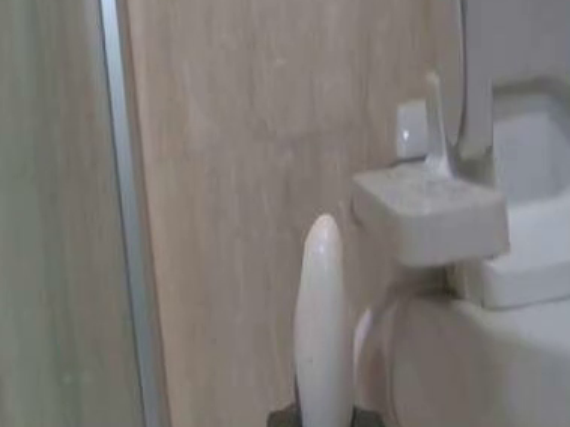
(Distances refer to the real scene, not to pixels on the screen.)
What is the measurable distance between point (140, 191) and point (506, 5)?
53.2 cm

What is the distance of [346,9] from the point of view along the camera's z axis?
0.79 meters

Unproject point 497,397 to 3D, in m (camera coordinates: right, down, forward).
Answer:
(0.157, 0.103, 0.349)

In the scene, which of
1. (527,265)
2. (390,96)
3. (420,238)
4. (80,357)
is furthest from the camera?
(390,96)

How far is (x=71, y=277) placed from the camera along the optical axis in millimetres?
670

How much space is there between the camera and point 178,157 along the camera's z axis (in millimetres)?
767

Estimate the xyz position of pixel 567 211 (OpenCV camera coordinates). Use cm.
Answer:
(24.8, -0.1, 42.1)

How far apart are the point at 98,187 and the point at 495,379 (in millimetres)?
559

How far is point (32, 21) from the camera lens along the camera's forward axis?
0.73 metres

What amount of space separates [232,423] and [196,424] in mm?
54

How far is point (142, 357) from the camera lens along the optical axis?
69.8 cm

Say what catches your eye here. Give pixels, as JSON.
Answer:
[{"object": "pale handle", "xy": [324, 340]}]

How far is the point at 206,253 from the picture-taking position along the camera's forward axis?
751mm

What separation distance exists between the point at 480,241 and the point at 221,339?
528 millimetres

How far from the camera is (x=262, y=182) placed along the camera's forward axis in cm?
76.2

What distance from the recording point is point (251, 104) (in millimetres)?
776

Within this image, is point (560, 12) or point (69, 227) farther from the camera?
point (69, 227)

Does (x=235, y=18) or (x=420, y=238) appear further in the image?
(x=235, y=18)
